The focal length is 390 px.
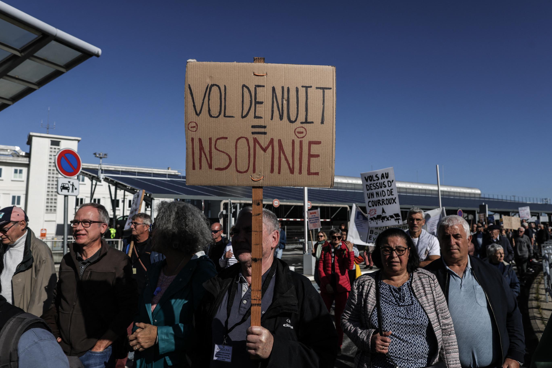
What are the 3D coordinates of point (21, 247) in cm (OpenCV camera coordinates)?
(-236, 59, 364)

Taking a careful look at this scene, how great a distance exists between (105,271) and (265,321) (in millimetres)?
1589

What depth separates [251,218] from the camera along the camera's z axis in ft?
7.46

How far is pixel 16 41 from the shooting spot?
433 cm

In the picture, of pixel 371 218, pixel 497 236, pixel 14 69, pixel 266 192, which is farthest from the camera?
pixel 266 192

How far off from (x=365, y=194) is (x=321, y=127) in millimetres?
6136

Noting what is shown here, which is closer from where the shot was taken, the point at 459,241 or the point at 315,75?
the point at 315,75

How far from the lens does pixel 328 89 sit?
2126mm

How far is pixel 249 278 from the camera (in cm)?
221

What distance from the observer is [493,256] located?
5836 mm

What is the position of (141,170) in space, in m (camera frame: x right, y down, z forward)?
(-25.29, -2.62, 73.10)

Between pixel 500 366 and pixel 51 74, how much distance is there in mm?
5827

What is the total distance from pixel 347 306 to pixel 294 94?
1599 mm

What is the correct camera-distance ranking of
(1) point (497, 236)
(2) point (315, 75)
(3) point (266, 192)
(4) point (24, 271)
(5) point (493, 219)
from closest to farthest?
1. (2) point (315, 75)
2. (4) point (24, 271)
3. (1) point (497, 236)
4. (3) point (266, 192)
5. (5) point (493, 219)

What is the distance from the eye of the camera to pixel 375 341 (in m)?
2.47

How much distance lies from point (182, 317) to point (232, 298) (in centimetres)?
46

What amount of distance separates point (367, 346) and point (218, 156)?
61.5 inches

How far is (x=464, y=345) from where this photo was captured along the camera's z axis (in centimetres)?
267

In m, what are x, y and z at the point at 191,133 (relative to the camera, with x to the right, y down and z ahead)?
(-0.45, -0.27, 2.10)

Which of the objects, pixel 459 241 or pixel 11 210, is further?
pixel 11 210

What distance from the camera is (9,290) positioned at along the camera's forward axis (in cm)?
351

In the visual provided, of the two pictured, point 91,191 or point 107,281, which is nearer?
point 107,281

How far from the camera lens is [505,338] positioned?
268cm
